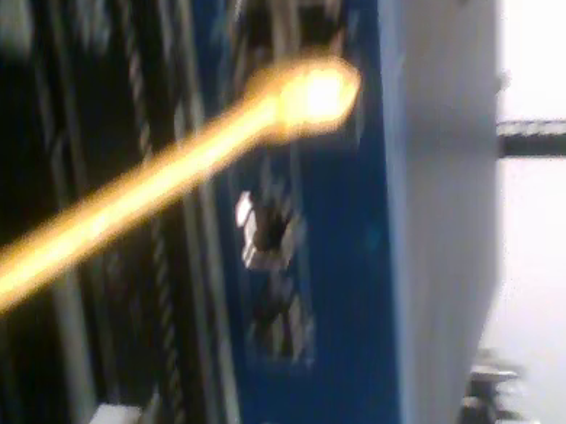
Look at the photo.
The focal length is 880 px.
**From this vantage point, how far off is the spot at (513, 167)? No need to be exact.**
0.94 meters.

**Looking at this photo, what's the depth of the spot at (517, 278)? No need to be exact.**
0.97 meters.

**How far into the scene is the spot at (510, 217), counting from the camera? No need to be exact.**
0.96 meters.

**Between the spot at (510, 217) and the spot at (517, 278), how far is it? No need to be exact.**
0.07 meters.

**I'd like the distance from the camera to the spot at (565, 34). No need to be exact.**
0.89 meters.

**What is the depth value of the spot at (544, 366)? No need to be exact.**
0.98 meters.

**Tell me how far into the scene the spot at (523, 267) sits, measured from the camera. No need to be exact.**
0.96 meters.

